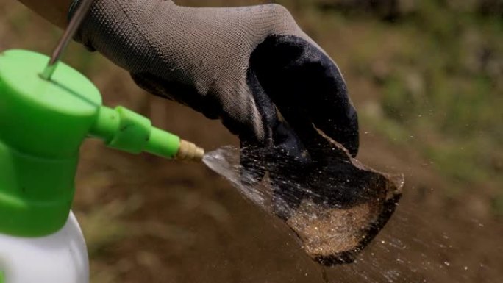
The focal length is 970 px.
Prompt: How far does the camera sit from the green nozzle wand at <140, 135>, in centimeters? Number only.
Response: 61.0

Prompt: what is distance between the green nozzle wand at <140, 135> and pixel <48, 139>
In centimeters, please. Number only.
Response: 6.5

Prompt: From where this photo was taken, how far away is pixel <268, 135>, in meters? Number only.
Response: 0.759

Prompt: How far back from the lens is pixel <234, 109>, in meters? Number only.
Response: 0.753

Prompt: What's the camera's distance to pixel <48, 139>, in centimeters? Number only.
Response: 56.6

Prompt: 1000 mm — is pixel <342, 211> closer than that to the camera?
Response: yes

